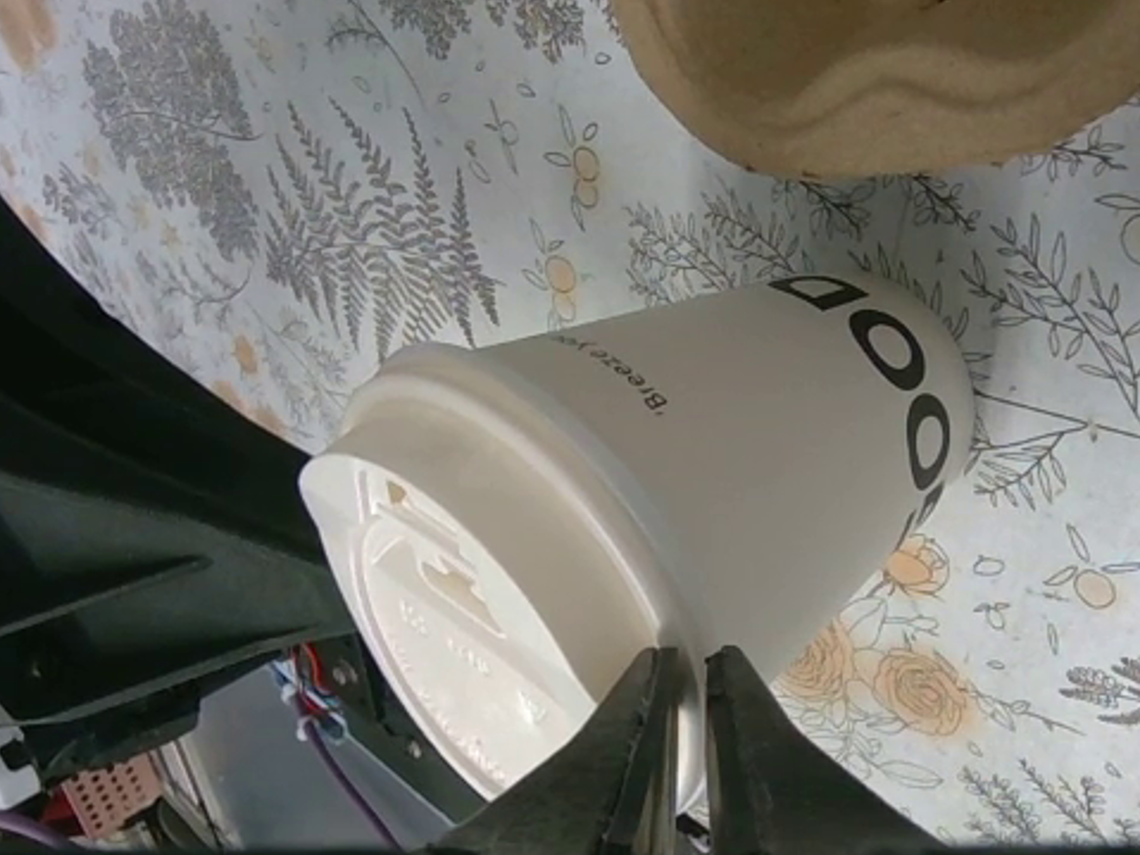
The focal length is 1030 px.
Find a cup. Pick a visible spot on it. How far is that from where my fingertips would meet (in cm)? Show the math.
Where the fingertips would meet: at (691, 653), depth ≈ 14.9 cm
Cup: at (608, 489), depth ≈ 14.1 cm
Ahead = object depth - fingertip depth = 14.1 - 14.9 = -0.8 cm
Right of the fingertips ≈ -1.1 cm
Down from the fingertips ≈ -2.3 cm
Total distance = sqrt(ahead^2 + right^2 + down^2) = sqrt((-0.8)^2 + (-1.1)^2 + (-2.3)^2) = 2.7 cm
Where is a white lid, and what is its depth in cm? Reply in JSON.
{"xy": [496, 584], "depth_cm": 14.5}
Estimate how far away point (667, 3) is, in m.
0.177
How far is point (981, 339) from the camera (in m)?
0.220
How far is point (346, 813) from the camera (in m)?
0.670
